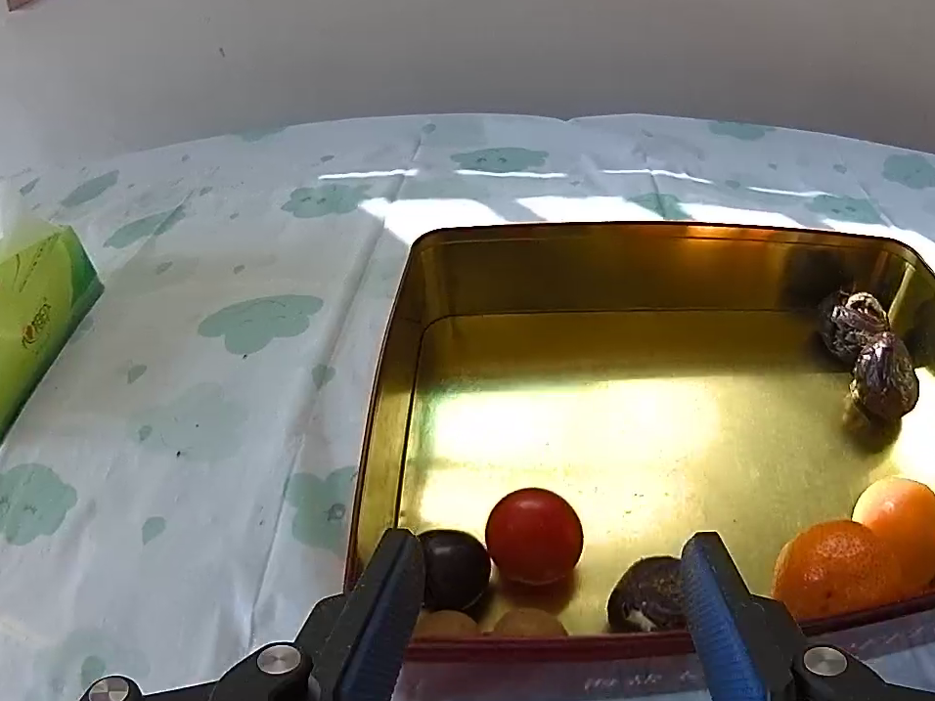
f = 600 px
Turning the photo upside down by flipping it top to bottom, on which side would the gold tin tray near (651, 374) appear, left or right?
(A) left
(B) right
(B) right
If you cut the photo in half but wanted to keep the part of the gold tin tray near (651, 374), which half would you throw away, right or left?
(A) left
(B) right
(A) left
